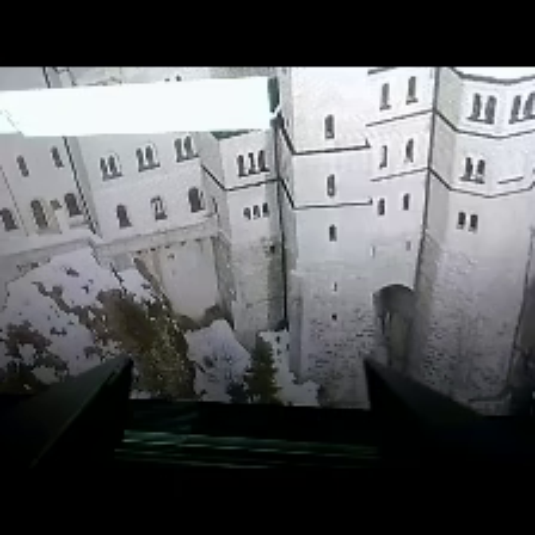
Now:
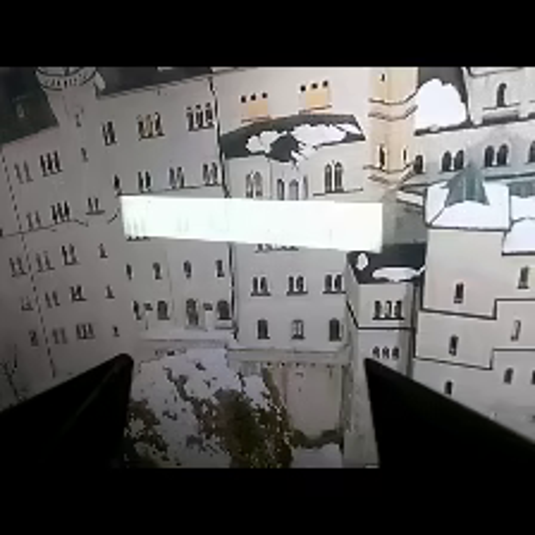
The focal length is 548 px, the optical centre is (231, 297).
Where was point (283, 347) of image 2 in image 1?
[148, 231]
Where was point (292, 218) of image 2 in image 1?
[133, 83]
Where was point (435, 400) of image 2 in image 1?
on the gripper
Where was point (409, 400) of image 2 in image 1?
on the gripper
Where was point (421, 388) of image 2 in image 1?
on the gripper
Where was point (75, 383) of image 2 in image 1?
on the gripper
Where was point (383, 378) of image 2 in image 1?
on the gripper
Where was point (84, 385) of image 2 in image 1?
on the gripper
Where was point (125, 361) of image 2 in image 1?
on the gripper
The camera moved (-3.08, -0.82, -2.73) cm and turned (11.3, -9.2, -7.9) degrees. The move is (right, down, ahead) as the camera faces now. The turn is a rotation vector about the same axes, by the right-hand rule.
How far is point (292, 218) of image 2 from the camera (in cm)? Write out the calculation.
Match in image 1: (133, 83)
Lens distortion: small
Without the rotation = (133, 83) rotated by (-11.3, 9.2, 7.9) degrees = (246, 197)
Shift in x = 246 - 292 = -46 px
Pixels from centre = 246 - 231 = 15 px
Depth = (focal length * move right - pixels from centre * move ahead) / shift = (548 * (-3.08) - 15 * (-2.73)) / (-46) = (-1687.84 - (-40.95)) / (-46) = -1646.89 / (-46) = 35.8 cm
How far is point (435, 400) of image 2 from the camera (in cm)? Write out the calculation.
Match in image 1: it moves with the camera, so can't triangulate
Depth by eye ~ 13.2 cm
